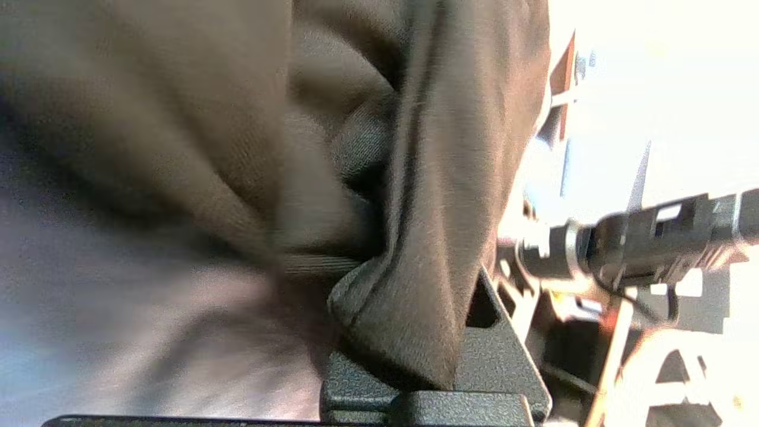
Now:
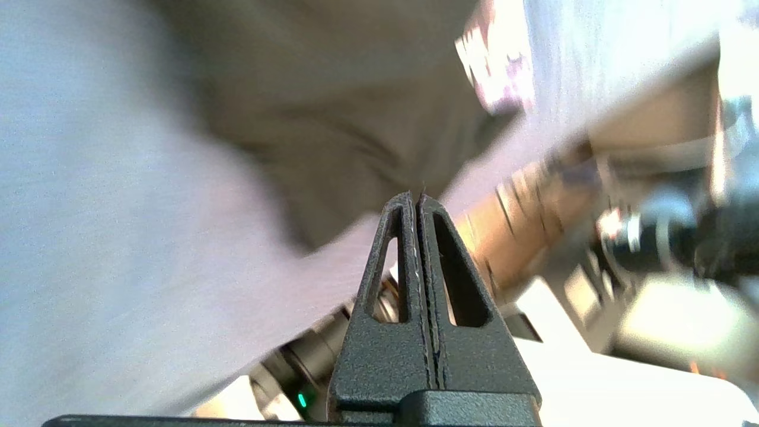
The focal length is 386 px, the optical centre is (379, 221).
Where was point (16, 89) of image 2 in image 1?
out of view
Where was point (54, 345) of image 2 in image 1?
out of view
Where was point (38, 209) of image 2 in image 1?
out of view
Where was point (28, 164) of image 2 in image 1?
out of view
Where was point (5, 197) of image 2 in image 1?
out of view
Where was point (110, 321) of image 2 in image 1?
out of view
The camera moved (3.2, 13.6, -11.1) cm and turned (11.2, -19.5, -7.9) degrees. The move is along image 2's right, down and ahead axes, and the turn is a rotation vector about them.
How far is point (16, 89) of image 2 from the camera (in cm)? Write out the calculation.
Match in image 1: out of view, so can't triangulate
Estimated depth: about 14.4 cm
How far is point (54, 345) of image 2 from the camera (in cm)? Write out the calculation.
Match in image 1: out of view, so can't triangulate
Estimated depth: about 16.9 cm
